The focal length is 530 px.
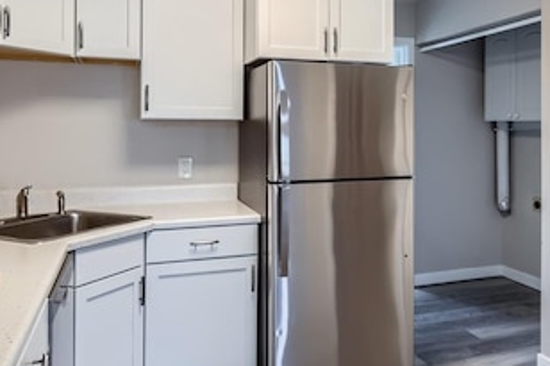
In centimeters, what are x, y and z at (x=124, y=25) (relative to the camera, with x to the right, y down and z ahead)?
(-74, -79, 266)

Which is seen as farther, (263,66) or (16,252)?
(263,66)

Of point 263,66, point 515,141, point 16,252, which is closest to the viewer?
point 16,252

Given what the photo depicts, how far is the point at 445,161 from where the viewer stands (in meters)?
4.51

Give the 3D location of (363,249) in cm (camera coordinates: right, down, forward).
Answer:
(44, 32, 261)

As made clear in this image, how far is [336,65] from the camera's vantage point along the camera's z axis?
247cm

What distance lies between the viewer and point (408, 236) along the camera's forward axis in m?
2.68

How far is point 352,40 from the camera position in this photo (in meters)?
2.72

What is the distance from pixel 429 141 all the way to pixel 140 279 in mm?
2873

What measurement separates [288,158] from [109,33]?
1.10 metres

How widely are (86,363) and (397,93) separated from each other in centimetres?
181

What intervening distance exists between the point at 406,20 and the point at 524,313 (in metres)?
2.48

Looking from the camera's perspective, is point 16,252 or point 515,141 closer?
point 16,252

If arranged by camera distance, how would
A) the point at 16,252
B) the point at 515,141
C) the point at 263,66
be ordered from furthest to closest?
the point at 515,141
the point at 263,66
the point at 16,252

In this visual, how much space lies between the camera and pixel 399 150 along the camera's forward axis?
2612 millimetres

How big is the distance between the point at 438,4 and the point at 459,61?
2.47ft

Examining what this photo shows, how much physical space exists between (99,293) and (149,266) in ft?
0.94

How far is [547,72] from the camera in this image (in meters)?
2.69

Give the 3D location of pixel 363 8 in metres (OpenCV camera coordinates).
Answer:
(0.48, -0.94, 2.72)

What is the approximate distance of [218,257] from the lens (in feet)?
8.52

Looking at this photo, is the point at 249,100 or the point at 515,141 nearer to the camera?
the point at 249,100

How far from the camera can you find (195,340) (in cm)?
261

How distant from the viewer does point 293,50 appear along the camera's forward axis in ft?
8.59
